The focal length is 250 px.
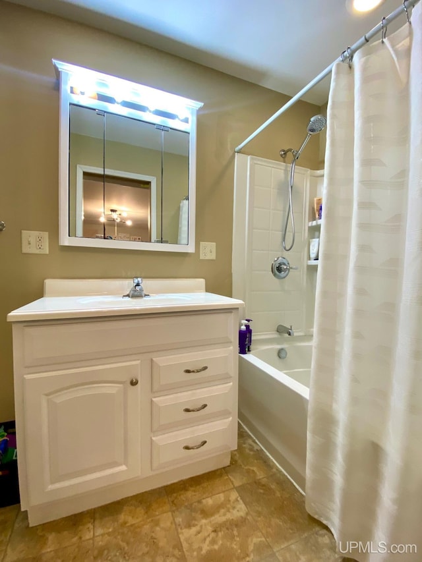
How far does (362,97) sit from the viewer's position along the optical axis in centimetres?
74

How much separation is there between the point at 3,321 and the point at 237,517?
132cm

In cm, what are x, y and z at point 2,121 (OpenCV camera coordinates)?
(-97, -74, 116)

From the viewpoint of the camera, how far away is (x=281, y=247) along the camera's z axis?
71.7 inches

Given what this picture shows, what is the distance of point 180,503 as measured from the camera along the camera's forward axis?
101 centimetres

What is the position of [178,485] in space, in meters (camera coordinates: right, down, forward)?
(-0.14, 0.90, 1.10)

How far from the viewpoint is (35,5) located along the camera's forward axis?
1.17 metres

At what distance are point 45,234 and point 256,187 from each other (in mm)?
1299

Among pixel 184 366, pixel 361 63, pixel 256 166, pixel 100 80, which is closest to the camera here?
pixel 361 63

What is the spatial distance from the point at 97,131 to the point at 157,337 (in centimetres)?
114

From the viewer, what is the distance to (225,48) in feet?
4.63

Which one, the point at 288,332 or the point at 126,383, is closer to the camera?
the point at 126,383

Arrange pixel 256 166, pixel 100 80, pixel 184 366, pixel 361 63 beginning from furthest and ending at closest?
pixel 256 166
pixel 100 80
pixel 184 366
pixel 361 63

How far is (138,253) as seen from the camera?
4.66ft

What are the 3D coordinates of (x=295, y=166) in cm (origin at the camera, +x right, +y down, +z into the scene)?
(61, -83, 181)

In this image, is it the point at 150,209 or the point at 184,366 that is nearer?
the point at 184,366

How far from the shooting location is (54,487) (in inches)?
34.7

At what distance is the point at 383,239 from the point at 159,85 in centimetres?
147

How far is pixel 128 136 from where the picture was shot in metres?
1.39

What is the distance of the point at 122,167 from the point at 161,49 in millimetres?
726

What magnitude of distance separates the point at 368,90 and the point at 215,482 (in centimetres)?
158

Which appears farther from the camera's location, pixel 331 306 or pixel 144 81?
pixel 144 81

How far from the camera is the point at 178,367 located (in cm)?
104
